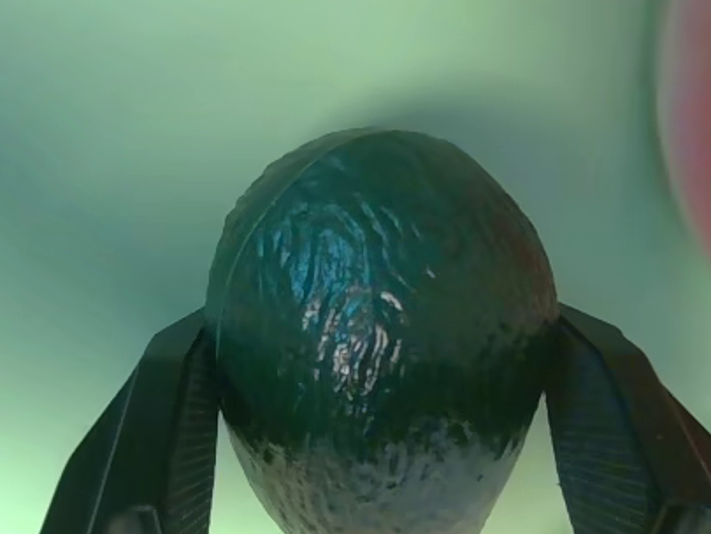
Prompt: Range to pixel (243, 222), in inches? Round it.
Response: About 4in

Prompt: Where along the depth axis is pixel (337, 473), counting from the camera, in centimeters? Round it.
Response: About 10cm

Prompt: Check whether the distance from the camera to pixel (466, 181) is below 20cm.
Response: Yes

